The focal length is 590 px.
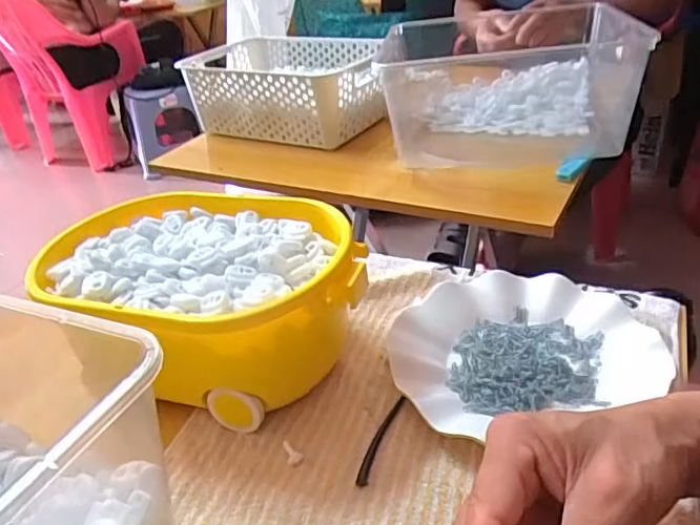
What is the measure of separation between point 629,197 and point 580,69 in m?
1.018

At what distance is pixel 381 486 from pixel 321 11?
1477 millimetres

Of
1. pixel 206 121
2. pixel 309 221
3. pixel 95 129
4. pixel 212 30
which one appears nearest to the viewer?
pixel 309 221

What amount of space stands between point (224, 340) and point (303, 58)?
0.758m

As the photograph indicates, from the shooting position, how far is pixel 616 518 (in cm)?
23.6

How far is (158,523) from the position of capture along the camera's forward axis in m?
0.298

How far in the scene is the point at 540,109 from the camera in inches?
32.83

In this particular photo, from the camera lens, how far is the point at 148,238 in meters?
0.465

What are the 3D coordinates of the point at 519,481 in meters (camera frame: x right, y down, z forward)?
(0.073, 0.094, 0.252)

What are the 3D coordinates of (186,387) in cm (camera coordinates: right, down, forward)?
(-11.0, 8.5, 39.6)

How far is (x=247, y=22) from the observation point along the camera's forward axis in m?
1.463

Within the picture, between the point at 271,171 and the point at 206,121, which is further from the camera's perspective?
the point at 206,121

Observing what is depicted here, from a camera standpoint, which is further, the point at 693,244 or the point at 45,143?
the point at 45,143

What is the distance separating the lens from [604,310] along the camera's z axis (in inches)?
17.72

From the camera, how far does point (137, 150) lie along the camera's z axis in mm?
2140

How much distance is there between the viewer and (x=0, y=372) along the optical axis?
0.403 meters

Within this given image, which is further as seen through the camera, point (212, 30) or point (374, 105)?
point (212, 30)

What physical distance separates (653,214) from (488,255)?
80.5cm

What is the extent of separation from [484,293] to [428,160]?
0.300 metres

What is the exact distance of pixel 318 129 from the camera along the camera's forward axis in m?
0.829

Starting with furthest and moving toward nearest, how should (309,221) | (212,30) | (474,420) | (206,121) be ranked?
(212,30)
(206,121)
(309,221)
(474,420)

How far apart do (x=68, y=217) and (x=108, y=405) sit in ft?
7.275

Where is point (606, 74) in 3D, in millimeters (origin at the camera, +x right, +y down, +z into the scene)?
(375, -275, 855)
